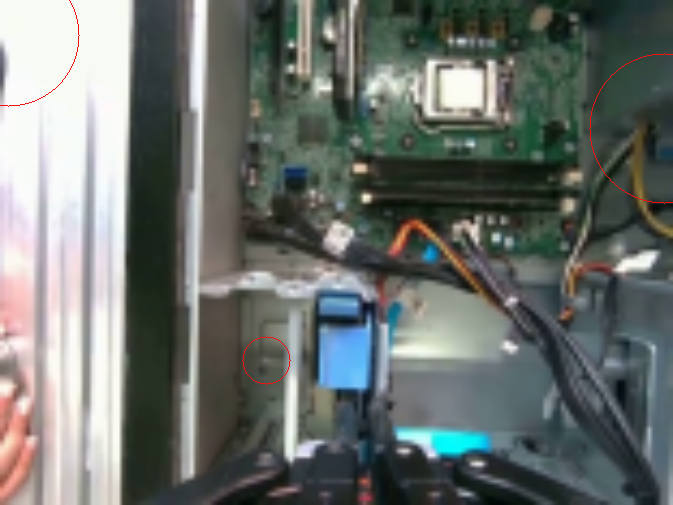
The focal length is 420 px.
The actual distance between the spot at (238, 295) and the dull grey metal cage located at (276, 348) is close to 5.2 cm.
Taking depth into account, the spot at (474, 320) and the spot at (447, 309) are 2.3 cm apart.
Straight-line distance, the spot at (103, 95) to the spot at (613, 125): 38.8 cm.
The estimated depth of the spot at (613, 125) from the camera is 29.0 cm.
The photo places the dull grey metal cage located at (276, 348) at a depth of 32.7 cm.
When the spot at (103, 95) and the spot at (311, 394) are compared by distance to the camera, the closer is the spot at (311, 394).
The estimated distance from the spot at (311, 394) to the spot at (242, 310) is 16.3 cm.
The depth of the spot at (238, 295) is 31.8 cm.
